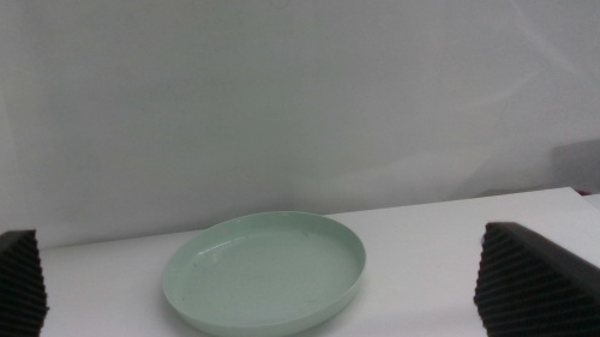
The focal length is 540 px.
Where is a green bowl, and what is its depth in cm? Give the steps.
Pixel: (267, 272)
Endpoints: (163, 274), (361, 274)
Span in pixels = 361 - 163 = 198 px
Physical span ≈ 18.0 cm
Distance from the camera = focal length × physical span / span in pixels = 540 × 18.0 / 198 = 49.1 cm
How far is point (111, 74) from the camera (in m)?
0.575
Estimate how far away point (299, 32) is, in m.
0.571
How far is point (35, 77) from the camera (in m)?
0.572
